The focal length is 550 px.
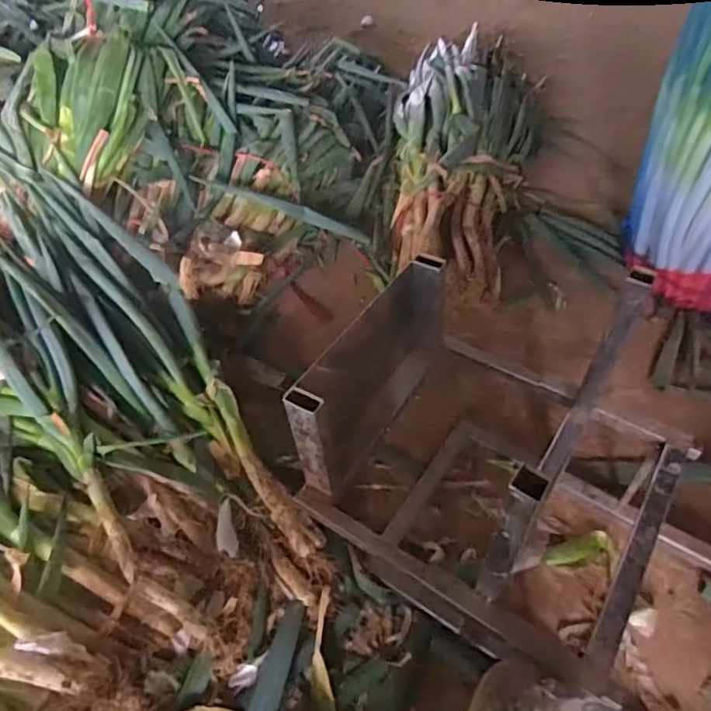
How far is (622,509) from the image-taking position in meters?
0.817

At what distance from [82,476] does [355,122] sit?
3.763 ft

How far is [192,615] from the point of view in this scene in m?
0.712

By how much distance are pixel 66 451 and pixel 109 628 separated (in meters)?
0.280

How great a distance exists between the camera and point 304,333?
1.133 meters

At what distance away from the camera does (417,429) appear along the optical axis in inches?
38.79

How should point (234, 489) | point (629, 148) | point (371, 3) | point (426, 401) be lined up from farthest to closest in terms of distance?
1. point (371, 3)
2. point (629, 148)
3. point (426, 401)
4. point (234, 489)

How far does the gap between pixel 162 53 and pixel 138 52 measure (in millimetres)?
70

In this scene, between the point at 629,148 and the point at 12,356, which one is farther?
the point at 629,148

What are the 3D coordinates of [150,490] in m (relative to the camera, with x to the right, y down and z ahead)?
(-0.310, 0.205, 0.840)

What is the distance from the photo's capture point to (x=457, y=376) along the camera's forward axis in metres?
1.041

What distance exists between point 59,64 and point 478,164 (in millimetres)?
942

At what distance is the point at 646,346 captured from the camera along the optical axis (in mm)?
1084

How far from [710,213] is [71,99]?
1.275 meters

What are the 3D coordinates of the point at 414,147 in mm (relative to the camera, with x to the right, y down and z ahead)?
(144, -511, 1363)

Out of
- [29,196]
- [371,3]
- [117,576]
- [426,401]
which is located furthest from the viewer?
[371,3]

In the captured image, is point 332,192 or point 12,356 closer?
point 12,356

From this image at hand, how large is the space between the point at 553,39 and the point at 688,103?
4.454 ft

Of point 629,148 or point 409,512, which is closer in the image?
point 409,512

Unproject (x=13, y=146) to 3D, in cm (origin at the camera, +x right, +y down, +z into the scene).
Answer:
(-73.7, -45.1, 119.4)

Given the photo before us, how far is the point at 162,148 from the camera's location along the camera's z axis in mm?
1296

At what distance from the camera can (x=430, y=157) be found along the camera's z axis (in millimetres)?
1293

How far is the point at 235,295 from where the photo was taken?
3.804 ft
